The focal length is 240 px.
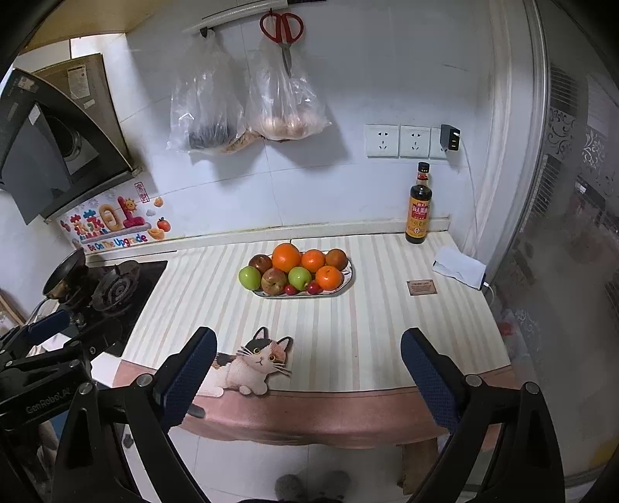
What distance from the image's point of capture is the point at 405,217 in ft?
2.312

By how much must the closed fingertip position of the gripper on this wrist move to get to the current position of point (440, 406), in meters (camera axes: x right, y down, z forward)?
(0.049, 0.018, -0.061)

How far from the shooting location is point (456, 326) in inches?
18.15

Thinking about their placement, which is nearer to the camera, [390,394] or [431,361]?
[431,361]

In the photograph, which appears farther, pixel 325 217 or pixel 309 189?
pixel 325 217

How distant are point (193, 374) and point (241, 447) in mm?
1228

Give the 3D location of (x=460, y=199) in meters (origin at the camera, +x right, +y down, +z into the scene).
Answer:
(0.489, -0.205, 0.632)

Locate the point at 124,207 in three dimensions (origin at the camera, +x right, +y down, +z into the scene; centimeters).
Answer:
(-70.0, -21.4, 70.1)

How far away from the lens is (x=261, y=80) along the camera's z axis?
377 millimetres

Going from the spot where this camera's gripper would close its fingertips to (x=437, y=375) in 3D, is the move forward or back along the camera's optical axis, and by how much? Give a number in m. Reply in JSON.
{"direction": "back", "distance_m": 0.054}

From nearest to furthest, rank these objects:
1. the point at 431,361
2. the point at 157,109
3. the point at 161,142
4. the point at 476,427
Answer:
the point at 476,427 < the point at 431,361 < the point at 157,109 < the point at 161,142

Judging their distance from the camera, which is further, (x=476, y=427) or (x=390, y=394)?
(x=390, y=394)

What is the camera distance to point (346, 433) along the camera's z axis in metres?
0.351

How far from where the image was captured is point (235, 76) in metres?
0.412

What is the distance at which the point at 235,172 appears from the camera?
24.72 inches

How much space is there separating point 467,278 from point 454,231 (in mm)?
234

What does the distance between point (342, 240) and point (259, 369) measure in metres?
0.452

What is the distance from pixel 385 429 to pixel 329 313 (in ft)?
0.954

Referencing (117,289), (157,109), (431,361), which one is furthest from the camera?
(117,289)

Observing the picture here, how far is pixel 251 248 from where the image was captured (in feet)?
2.510

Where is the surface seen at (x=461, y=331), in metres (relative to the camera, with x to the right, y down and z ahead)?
(0.351, 0.157, 0.449)

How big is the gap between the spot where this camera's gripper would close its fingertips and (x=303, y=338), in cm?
39.9

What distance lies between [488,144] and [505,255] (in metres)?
0.333

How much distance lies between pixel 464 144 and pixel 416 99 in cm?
19.6

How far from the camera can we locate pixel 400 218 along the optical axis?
708 mm

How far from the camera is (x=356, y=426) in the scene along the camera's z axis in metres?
0.351

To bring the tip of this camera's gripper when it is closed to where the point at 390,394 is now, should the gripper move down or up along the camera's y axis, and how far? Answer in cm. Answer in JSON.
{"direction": "down", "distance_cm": 21.2}
